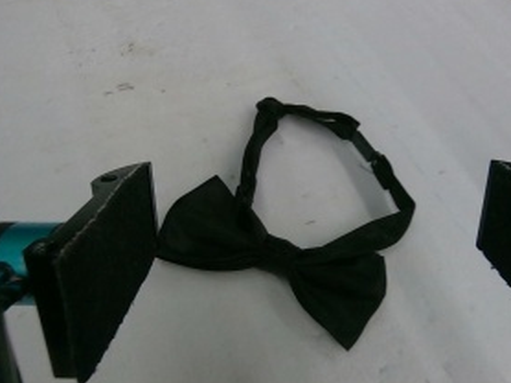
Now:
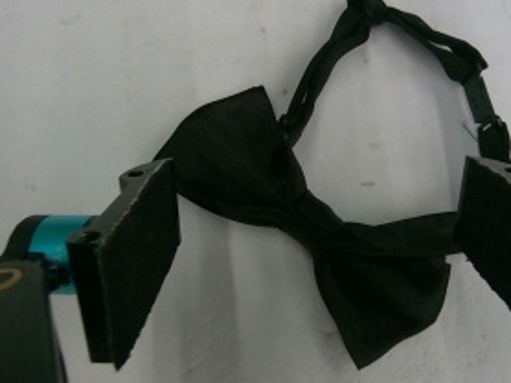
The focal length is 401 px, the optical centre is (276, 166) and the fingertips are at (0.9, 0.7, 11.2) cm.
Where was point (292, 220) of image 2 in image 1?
[265, 255]
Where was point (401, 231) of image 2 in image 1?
[343, 242]
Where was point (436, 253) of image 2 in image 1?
[371, 250]
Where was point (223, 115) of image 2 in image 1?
[194, 201]
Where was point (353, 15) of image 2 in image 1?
[263, 115]
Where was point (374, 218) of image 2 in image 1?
[322, 241]
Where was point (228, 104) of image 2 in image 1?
[195, 192]
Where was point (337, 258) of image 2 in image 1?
[304, 270]
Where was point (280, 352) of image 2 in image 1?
[286, 361]
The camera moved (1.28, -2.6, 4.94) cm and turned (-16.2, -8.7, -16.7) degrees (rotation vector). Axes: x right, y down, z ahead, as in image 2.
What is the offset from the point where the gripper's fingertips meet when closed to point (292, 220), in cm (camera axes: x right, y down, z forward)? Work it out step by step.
Same point in image 1: (265, 255)
Lens distortion: small
Corrected for the turn = (265, 255) rotated by (16.2, 8.7, 16.7) degrees = (317, 144)
Parallax in y = 144 - 220 = -76 px
Pixels from centre = 144 - 166 = -22 px
Depth = (focal length * move down - pixels from centre * move ahead) / parallax = (401 * (-2.6) - (-22) * 4.94) / (-76) = (-1042.6 - (-108.68)) / (-76) = -933.92 / (-76) = 12.3 cm
Right of the camera = (x - centre x) * depth / focal length = (292 - 276) * 12.3 / 401 = 0.5 cm
Down from the camera = (y - centre y) * depth / focal length = (220 - 166) * 12.3 / 401 = 1.7 cm
Offset = (right, down, depth) - fingertips = (0.5, 1.7, 12.3) - (0.9, 0.7, 11.2) = (-0.4, 1.0, 1.1) cm
Would the fingertips close on that exact spot? maybe
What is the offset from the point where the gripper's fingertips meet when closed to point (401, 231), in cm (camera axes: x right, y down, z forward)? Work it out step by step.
Same point in image 1: (343, 242)
Lens distortion: small
Corrected for the turn = (343, 242) rotated by (16.2, 8.7, 16.7) degrees = (396, 155)
Parallax in y = 155 - 231 = -76 px
Pixels from centre = 155 - 166 = -11 px
Depth = (focal length * move down - pixels from centre * move ahead) / parallax = (401 * (-2.6) - (-11) * 4.94) / (-76) = (-1042.6 - (-54.34)) / (-76) = -988.26 / (-76) = 13.0 cm
Right of the camera = (x - centre x) * depth / focal length = (401 - 276) * 13.0 / 401 = 4.1 cm
Down from the camera = (y - centre y) * depth / focal length = (231 - 166) * 13.0 / 401 = 2.1 cm
Offset = (right, down, depth) - fingertips = (4.1, 2.1, 13.0) - (0.9, 0.7, 11.2) = (3.2, 1.4, 1.8) cm
Would the fingertips close on that exact spot? no
